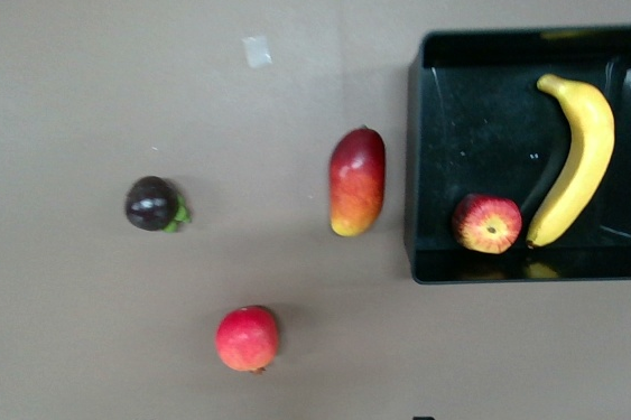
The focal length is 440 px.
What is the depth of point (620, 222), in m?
0.533
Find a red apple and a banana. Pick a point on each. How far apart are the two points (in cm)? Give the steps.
Red apple: at (485, 220), depth: about 47.1 cm
Banana: at (585, 108), depth: about 46.6 cm
Gap in the image plane: about 16.2 cm
Depth gap = 47.1 - 46.6 = 0.5 cm
Total distance = sqrt(gap in the image plane^2 + depth gap^2) = sqrt(16.2^2 + 0.5^2) = 16.2 cm
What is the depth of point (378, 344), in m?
0.585
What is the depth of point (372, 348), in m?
0.587
